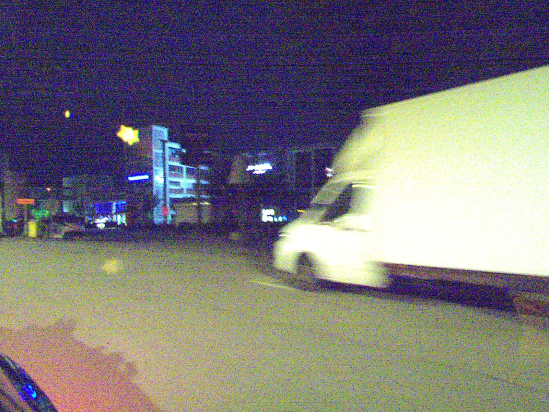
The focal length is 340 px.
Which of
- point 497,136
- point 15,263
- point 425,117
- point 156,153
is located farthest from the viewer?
point 156,153

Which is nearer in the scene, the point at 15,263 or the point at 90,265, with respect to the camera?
the point at 90,265

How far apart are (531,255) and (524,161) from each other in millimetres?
1106

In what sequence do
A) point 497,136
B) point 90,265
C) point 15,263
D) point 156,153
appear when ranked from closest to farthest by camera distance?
point 497,136
point 90,265
point 15,263
point 156,153

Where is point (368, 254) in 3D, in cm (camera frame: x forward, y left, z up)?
(558, -155, -77)

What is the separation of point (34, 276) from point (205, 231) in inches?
828

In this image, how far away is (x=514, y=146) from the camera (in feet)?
13.5

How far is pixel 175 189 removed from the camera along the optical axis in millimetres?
73801

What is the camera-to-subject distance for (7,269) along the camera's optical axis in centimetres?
993

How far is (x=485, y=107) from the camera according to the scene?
435cm

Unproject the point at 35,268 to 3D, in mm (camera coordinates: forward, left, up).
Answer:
(9842, 6650, -1686)

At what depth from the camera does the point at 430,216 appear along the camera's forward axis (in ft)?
15.8

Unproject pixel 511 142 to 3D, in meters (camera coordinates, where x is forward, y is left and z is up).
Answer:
(4.12, -2.95, 0.77)

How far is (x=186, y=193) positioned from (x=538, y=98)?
7606cm

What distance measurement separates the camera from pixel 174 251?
14.1 m

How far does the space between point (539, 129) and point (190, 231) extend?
29.1m

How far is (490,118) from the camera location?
14.1ft

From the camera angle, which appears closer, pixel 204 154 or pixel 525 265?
pixel 525 265

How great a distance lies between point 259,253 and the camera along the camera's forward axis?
497 inches

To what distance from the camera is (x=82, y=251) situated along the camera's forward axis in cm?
1472

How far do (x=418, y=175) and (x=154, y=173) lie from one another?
7008 centimetres

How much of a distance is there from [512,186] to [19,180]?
3831 centimetres

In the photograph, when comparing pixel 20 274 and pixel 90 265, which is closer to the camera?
pixel 20 274
